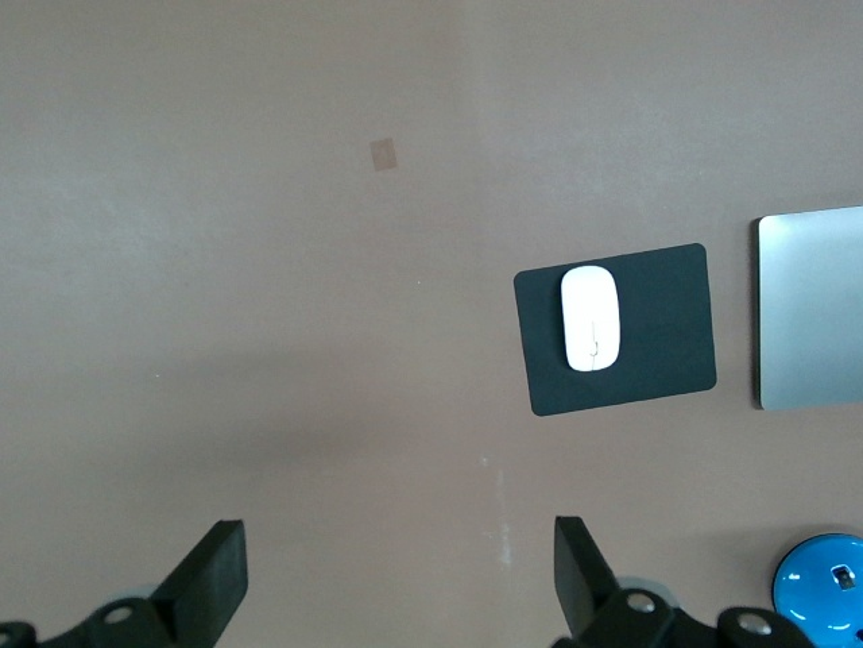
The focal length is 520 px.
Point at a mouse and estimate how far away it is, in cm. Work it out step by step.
Pixel: (588, 289)
Edges: (587, 266), (595, 370)
Span in pixels = √((595 − 587)² + (370 − 266)²) = 104 px
True span ≈ 11.2 cm
Depth = focal length × true span ÷ span in pixels = 520 × 11.2 ÷ 104 = 56.0 cm
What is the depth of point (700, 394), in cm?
57.9
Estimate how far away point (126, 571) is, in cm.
61.4
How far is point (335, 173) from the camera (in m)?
0.540
